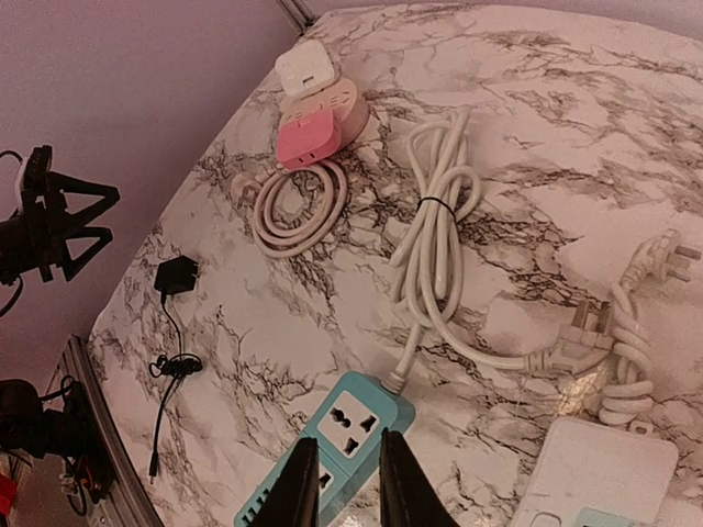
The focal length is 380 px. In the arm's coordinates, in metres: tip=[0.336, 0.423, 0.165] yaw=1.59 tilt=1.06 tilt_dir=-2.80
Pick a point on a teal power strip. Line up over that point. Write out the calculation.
Teal power strip: at (347, 423)
Going straight down, the gripper lands at: (464, 447)
Gap right in the picture ≈ -0.067 m
Gap up in the picture ≈ 0.021 m
Picture right, in the arm's axes = (cos(yaw), sin(yaw)) = (cos(1.59), sin(1.59)) = (-0.019, 1.000)
Picture up, in the arm's axes = (-sin(yaw), cos(yaw)) = (-1.000, -0.019)
Move = gap right × picture right + gap up × picture up = -0.067 × (-0.019, 1.000) + 0.021 × (-1.000, -0.019) = (-0.020, -0.067) m
Goal = tip + move = (0.336, 0.423) + (-0.020, -0.067) = (0.316, 0.356) m
Length of the move = √((-0.020)² + (-0.067)²) = 0.070 m
Lined up before moving (within 0.02 m)? 0.070 ≥ 0.02, so no
